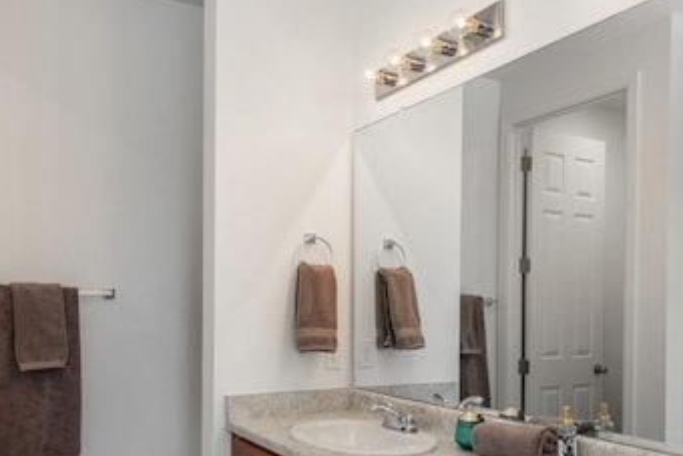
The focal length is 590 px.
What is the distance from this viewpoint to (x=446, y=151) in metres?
2.14

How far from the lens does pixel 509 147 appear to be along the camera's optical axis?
6.24 feet

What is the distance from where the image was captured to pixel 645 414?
4.71ft

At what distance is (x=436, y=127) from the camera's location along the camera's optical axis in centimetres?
217

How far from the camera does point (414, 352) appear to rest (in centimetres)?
215

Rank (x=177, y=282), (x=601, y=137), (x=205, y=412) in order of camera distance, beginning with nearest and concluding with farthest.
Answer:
(x=601, y=137) → (x=205, y=412) → (x=177, y=282)

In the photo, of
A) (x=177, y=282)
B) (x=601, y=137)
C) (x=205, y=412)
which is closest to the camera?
(x=601, y=137)

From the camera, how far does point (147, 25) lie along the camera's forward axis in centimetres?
269

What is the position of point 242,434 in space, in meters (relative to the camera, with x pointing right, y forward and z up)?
(-0.34, 1.92, -0.70)

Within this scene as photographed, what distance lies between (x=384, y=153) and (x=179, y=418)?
1.44 metres

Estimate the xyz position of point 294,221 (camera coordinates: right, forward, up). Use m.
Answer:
(-0.19, 2.27, 0.02)

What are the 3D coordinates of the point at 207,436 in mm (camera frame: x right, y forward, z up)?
(-482, 2024, -751)

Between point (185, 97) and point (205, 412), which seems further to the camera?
point (185, 97)

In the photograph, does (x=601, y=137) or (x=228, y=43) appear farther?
(x=228, y=43)

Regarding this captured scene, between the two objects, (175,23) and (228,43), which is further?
(175,23)

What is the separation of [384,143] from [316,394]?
984mm

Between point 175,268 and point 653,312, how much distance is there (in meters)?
1.86

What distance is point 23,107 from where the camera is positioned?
2.34m

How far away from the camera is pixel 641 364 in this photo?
1.47m

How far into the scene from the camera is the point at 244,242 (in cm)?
214

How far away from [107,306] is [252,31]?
1244 millimetres

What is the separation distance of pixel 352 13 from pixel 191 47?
29.8 inches

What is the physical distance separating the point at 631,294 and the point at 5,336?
206 centimetres
